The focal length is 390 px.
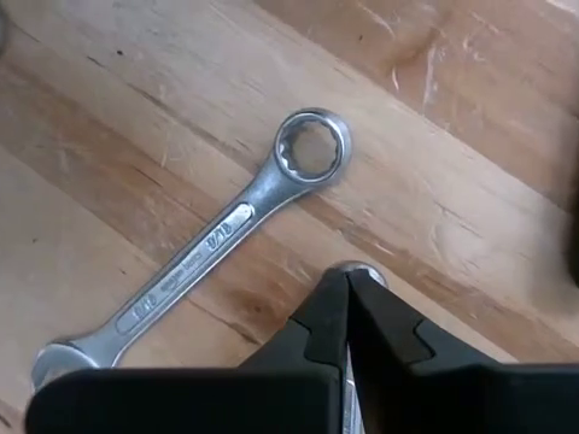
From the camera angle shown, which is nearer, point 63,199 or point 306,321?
point 306,321

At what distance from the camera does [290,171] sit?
0.400ft

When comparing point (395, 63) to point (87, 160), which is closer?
point (395, 63)

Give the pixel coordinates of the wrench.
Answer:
[374,274]

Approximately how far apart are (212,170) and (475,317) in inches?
3.71

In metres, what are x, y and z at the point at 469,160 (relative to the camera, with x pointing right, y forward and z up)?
(0.053, 0.113, 0.017)

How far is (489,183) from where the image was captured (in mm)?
112

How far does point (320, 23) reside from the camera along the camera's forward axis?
11.8 cm

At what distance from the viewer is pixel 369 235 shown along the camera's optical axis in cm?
12.0

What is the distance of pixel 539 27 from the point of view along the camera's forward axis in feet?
0.35

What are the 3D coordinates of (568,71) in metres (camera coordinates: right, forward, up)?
(0.079, 0.105, 0.041)

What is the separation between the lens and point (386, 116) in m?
0.12

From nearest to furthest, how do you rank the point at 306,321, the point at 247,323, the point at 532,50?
the point at 306,321
the point at 532,50
the point at 247,323

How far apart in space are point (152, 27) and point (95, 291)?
0.09 meters

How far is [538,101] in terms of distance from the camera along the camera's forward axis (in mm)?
108

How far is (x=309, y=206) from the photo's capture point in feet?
0.40

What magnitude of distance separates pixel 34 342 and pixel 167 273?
0.06 meters

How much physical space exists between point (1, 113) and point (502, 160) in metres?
0.17
